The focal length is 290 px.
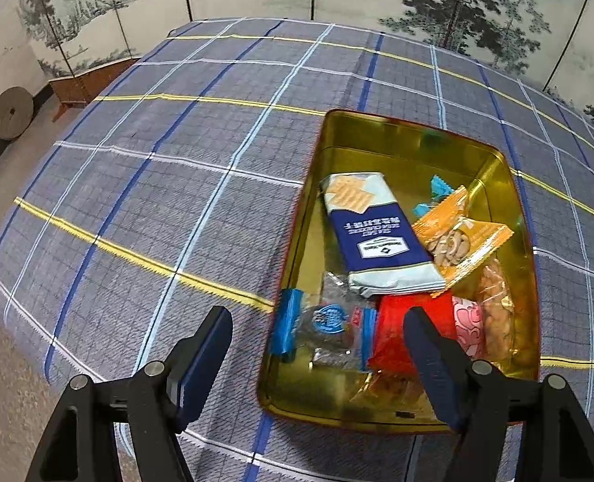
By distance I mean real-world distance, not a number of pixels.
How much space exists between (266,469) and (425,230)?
204 mm

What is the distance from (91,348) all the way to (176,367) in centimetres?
18.1

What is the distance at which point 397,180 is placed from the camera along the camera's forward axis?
25.3 cm

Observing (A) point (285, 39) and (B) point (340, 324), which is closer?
(B) point (340, 324)

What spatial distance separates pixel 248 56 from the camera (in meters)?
0.39

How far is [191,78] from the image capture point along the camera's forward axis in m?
0.36

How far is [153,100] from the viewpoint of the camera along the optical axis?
337 millimetres

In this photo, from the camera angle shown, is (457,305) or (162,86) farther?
(162,86)

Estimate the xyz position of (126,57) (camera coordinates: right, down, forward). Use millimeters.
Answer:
(-947, -975, 1106)

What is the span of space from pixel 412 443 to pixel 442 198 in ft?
0.64

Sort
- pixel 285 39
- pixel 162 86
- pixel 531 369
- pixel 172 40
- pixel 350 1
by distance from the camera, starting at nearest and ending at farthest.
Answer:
1. pixel 531 369
2. pixel 162 86
3. pixel 285 39
4. pixel 172 40
5. pixel 350 1

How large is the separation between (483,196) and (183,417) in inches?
11.83

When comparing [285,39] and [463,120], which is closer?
[463,120]

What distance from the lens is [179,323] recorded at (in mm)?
196

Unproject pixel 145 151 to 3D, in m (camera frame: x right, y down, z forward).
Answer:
(-0.175, -0.100, 0.284)

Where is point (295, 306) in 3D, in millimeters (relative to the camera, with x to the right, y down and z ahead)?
(-1, 37, 160)

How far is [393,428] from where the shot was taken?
4.60 inches

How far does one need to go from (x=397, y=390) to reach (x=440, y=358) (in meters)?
0.09

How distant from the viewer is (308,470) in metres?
0.14

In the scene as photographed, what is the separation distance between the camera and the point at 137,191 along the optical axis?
257 millimetres

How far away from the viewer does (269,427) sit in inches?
6.37

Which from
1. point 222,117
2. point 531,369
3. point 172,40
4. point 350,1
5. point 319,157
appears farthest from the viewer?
point 350,1

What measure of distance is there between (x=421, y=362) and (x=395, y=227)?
110mm
